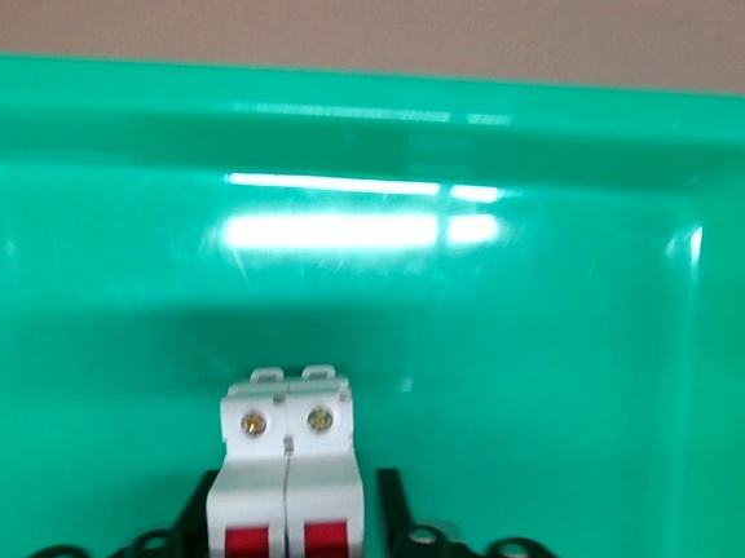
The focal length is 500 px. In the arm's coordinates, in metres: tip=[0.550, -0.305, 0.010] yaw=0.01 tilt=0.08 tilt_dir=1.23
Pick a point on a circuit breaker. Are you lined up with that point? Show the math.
Circuit breaker: pixel (289, 499)
Where the gripper would land: (301, 494)
Offset right in the picture ~ -0.001 m
Offset up in the picture ~ 0.019 m
Picture right, in the arm's axes = (cos(yaw), sin(yaw)) = (cos(0.01), sin(0.01)) = (1.000, 0.010)
Picture up, in the arm's axes = (-sin(yaw), cos(yaw)) = (-0.010, 1.000)
Move = offset right * picture right + offset up * picture up = -0.001 * (1.000, 0.010) + 0.019 * (-0.010, 1.000) = (-0.001, 0.019) m
Goal = tip + move = (0.550, -0.305) + (-0.001, 0.019) = (0.549, -0.286) m
Length of the move = sqrt((-0.001)**2 + 0.019**2) = 0.019 m
Lined up (within 0.02 m)? 0.019 < 0.02, so yes
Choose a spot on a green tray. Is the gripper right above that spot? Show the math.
Green tray: pixel (331, 142)
Where the gripper would land: (301, 494)
Offset right in the picture ~ 0.011 m
Offset up in the picture ~ 0.114 m
Picture right, in the arm's axes = (cos(yaw), sin(yaw)) = (cos(0.01), sin(0.01)) = (1.000, 0.010)
Picture up, in the arm's axes = (-sin(yaw), cos(yaw)) = (-0.010, 1.000)
Move = offset right * picture right + offset up * picture up = 0.011 * (1.000, 0.010) + 0.114 * (-0.010, 1.000) = (0.010, 0.114) m
Goal = tip + move = (0.550, -0.305) + (0.010, 0.114) = (0.560, -0.191) m
Length of the move = sqrt(0.010**2 + 0.114**2) = 0.114 m
Lined up (within 0.02 m)? 0.114 >= 0.02, so no
